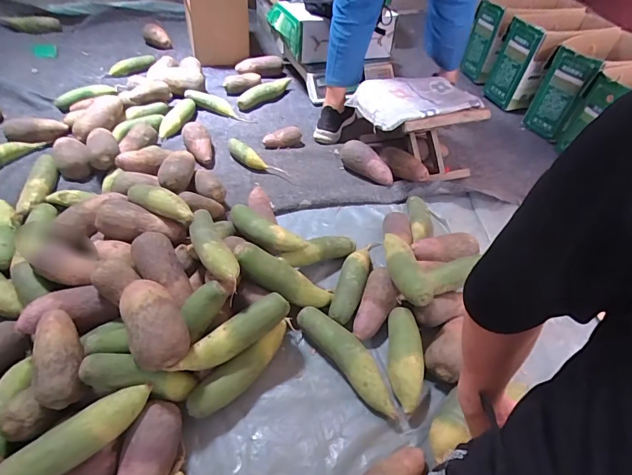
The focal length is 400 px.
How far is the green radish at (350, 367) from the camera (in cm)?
71.9
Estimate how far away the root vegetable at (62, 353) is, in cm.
59.2
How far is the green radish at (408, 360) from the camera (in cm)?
71.9
